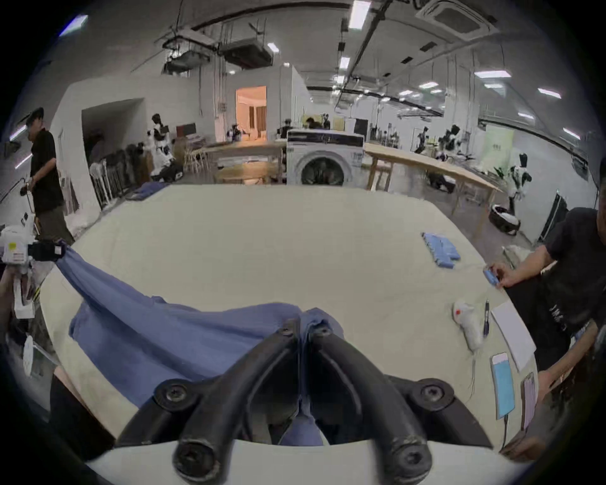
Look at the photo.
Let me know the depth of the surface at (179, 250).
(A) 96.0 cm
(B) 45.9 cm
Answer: (B)
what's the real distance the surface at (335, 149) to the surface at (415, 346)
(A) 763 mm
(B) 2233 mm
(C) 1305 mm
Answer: (C)
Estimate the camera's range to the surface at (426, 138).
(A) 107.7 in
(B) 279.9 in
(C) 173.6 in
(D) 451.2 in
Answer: (C)
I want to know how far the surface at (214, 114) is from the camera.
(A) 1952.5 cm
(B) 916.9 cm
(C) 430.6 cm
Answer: (C)
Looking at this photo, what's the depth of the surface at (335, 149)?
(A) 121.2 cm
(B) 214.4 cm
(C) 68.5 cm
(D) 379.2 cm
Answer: (A)
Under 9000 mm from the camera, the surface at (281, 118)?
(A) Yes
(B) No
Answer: (A)
